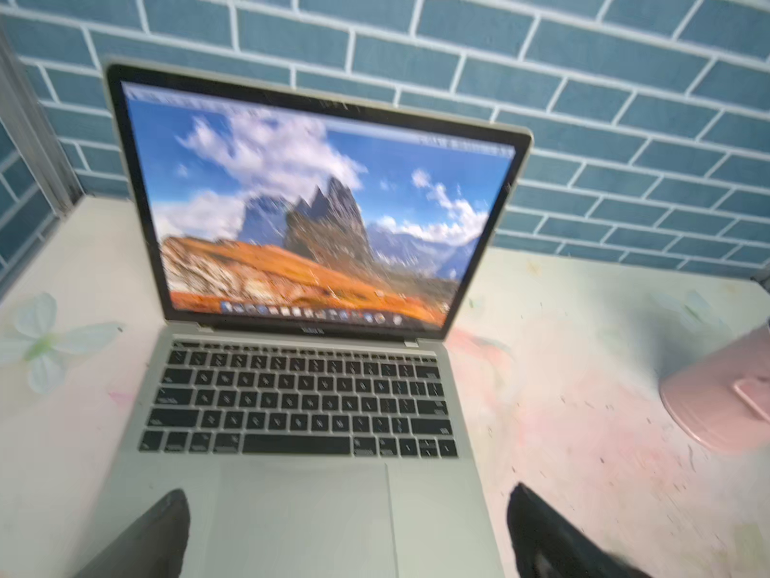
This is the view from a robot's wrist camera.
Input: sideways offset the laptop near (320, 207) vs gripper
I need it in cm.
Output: left: 2.2 cm
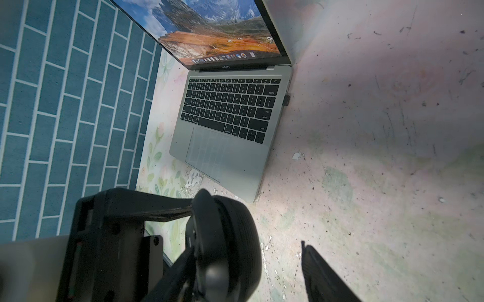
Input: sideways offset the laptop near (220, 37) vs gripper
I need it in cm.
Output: left: 3.9 cm
